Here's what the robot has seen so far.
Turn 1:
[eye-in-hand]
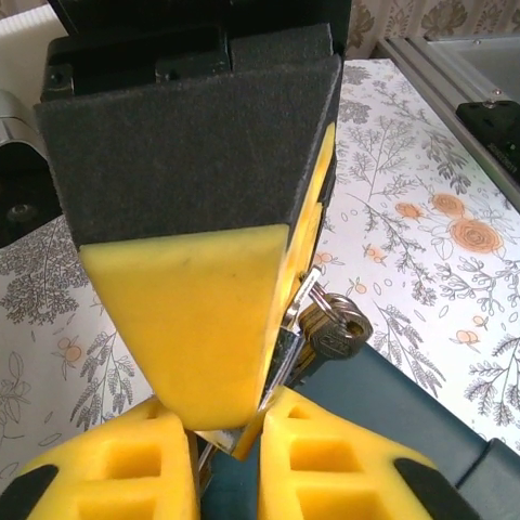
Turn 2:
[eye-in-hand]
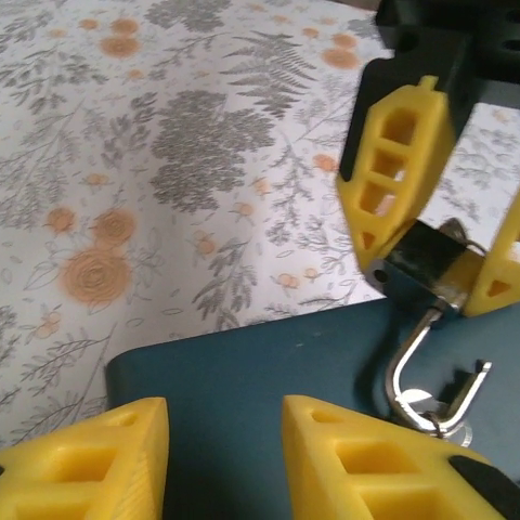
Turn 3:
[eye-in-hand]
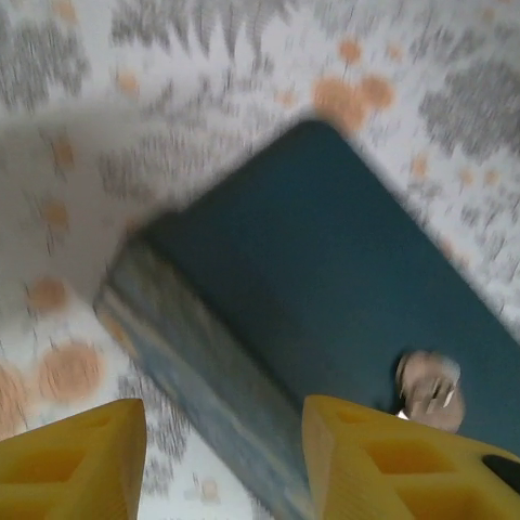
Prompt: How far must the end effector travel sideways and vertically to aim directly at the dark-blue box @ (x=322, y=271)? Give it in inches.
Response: 1.1 right, 0.7 up

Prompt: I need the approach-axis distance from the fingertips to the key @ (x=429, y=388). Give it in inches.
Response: 0.7

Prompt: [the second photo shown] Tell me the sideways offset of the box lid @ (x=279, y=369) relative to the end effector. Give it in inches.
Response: 0.6 right

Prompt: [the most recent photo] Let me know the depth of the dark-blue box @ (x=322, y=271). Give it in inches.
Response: 4.6

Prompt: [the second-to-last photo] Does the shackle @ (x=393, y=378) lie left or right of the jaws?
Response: right

